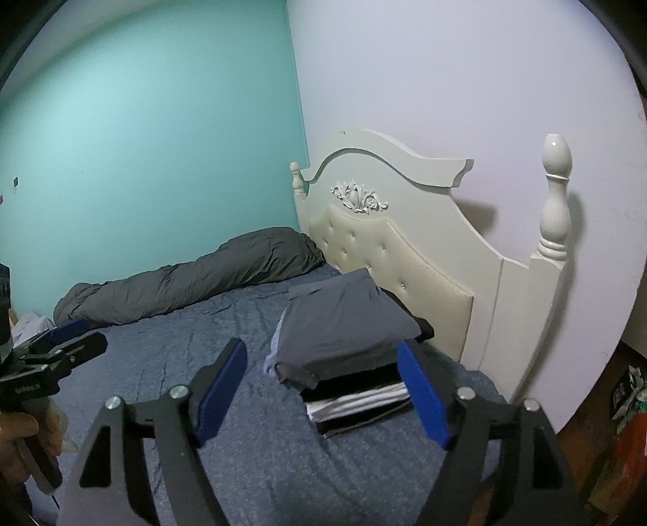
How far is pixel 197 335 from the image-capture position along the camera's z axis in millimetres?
952

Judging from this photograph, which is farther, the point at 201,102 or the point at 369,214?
the point at 201,102

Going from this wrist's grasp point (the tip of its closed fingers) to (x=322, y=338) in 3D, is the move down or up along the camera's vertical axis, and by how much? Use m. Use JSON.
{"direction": "down", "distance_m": 0.066}

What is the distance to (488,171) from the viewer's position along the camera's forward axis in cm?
44.6

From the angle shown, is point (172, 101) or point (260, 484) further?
point (172, 101)

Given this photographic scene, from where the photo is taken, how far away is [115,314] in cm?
102.1

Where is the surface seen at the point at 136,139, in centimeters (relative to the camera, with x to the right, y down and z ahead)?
(-111.8, -83.7, 102.3)

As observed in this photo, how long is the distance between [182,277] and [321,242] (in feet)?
2.535

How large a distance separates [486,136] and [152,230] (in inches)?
65.03

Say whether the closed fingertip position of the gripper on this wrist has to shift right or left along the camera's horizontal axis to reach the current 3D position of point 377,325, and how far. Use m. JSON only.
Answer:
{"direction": "right", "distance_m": 0.094}

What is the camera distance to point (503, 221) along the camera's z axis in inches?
17.92

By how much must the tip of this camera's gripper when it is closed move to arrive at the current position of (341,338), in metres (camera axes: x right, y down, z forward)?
(0.033, 0.064, 0.276)

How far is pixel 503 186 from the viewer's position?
42.3cm

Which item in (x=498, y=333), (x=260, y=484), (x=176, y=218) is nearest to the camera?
(x=260, y=484)

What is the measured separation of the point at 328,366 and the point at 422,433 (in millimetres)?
285

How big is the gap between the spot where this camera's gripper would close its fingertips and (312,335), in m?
0.300

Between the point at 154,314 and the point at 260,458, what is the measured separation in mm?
1005

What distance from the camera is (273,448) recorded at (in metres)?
0.478

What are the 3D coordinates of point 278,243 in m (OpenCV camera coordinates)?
(-0.225, -0.179, 1.290)

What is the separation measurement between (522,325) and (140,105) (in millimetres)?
1990

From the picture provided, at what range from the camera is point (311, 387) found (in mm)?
396

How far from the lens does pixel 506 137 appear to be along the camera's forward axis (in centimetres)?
36.2

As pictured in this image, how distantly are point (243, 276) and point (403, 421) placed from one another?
3.313 feet

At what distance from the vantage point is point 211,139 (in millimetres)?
1220

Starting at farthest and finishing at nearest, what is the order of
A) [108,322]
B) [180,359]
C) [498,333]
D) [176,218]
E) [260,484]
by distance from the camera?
[176,218] → [108,322] → [180,359] → [498,333] → [260,484]

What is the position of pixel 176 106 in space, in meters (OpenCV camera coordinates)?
(-0.874, -1.033, 1.052)

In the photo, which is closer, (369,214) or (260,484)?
(260,484)
